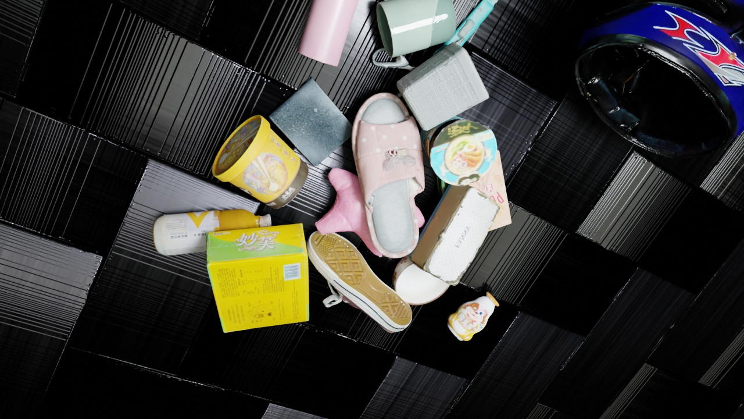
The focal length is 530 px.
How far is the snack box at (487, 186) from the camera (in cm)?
100.2
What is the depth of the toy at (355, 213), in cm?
94.3
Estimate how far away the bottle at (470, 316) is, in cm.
109.1
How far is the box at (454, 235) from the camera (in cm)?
93.4
